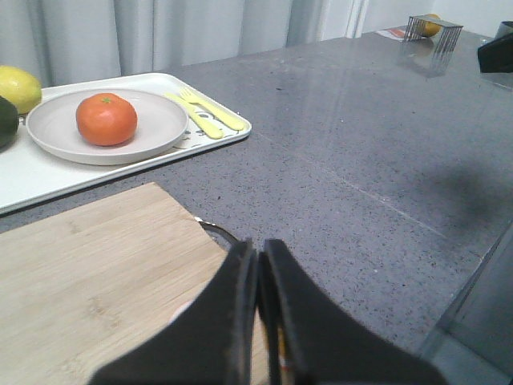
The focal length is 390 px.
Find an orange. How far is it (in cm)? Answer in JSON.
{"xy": [106, 116], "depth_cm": 47.1}
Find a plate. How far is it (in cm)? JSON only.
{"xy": [163, 119], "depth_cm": 58.6}
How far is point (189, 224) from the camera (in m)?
0.381
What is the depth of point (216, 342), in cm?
6.7
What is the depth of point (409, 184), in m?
0.519
